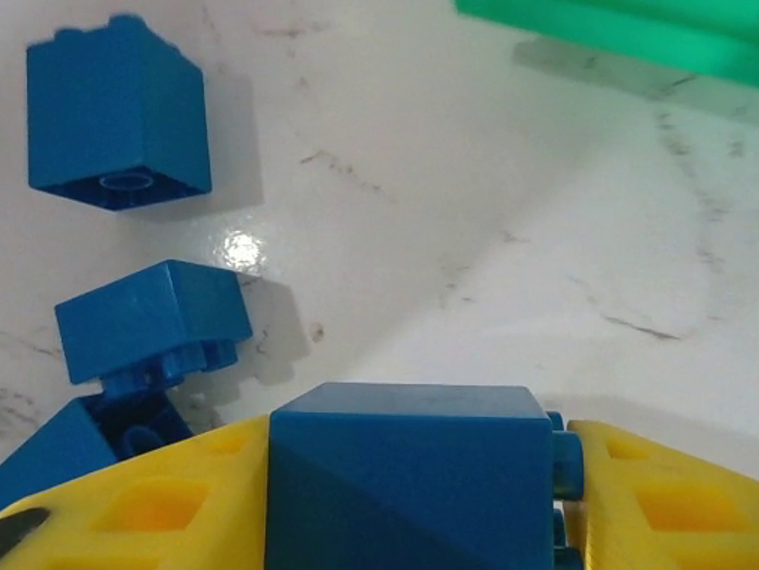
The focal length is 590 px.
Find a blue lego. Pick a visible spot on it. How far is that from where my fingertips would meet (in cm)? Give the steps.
Where the fingertips would meet: at (425, 453), depth ≈ 9.3 cm
Blue lego: at (407, 462), depth ≈ 7.7 cm
Forward = object depth - fingertip depth = 7.7 - 9.3 = -1.6 cm
Right of the fingertips ≈ -0.2 cm
Down from the fingertips ≈ -0.5 cm
Total distance = √(forward² + right² + down²) = √((-1.6)² + (-0.2)² + (-0.5)²) = 1.7 cm
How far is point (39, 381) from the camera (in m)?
0.167
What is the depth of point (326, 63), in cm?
16.8
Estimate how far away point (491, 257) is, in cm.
15.1
